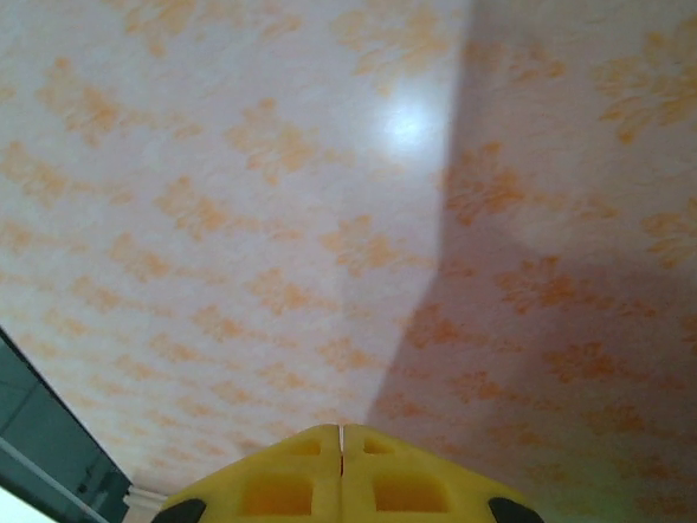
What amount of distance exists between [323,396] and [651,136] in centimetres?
38.0

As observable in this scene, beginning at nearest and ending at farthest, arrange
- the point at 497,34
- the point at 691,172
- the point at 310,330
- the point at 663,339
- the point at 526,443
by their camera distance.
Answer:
1. the point at 497,34
2. the point at 691,172
3. the point at 663,339
4. the point at 310,330
5. the point at 526,443

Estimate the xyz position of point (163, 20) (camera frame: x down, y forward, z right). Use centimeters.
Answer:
(-12.0, 22.9, -9.2)

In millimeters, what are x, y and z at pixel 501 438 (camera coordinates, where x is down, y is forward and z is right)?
(181, 471, 156)

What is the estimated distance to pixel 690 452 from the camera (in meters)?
0.410

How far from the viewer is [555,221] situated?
265mm

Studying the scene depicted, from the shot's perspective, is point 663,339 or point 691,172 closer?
point 691,172

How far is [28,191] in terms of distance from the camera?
0.349m

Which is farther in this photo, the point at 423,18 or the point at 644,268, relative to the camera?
the point at 644,268

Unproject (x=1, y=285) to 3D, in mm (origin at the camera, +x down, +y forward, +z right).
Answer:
(25, 466, -356)

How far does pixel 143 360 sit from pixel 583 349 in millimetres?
448

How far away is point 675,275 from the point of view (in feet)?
0.898

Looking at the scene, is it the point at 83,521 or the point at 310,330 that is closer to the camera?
the point at 310,330

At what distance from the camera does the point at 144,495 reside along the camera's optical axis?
3.113ft

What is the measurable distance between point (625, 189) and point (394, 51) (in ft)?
0.457

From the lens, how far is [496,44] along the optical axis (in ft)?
0.669

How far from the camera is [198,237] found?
34.5cm

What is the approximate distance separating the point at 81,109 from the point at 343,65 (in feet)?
0.564

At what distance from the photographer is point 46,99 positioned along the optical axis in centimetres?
28.2

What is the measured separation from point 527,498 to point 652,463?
0.583 ft

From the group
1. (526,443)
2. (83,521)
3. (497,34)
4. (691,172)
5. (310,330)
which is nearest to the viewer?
(497,34)

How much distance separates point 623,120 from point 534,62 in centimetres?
5.2

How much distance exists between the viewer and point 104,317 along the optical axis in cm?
46.8
